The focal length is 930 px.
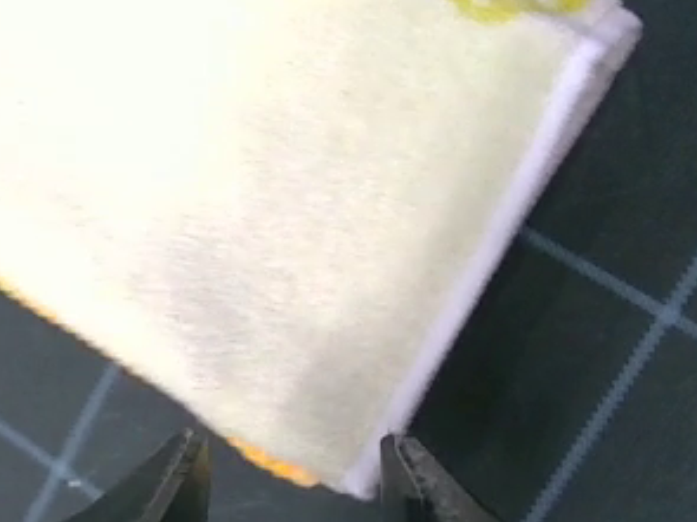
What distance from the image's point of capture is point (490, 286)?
208 mm

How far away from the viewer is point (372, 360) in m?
0.190

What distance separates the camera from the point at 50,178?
0.682ft

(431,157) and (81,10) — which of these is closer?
(431,157)

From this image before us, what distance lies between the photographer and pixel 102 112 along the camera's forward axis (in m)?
0.209

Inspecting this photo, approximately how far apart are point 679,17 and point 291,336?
4.14 inches

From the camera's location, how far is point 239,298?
198 mm

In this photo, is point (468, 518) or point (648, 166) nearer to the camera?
point (468, 518)

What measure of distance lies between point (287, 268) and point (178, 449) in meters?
0.070

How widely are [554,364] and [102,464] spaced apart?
0.113 meters

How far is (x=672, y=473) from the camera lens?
198 mm

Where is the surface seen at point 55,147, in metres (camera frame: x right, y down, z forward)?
(-0.066, -0.025, 0.209)

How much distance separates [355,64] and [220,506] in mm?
109

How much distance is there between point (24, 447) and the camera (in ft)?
0.763

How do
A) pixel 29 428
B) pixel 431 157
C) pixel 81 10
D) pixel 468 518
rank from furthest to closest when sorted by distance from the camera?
1. pixel 29 428
2. pixel 81 10
3. pixel 431 157
4. pixel 468 518

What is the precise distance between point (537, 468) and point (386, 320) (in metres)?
0.051

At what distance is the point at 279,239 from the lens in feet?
0.647

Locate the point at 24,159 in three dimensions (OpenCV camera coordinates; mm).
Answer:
(-73, -23, 209)

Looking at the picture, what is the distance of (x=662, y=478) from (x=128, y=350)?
0.390 ft

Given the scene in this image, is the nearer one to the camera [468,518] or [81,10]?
[468,518]

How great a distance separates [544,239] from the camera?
0.206 metres

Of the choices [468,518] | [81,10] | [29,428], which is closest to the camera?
[468,518]

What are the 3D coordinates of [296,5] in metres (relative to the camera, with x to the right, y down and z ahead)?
(-0.011, -0.052, 0.195)
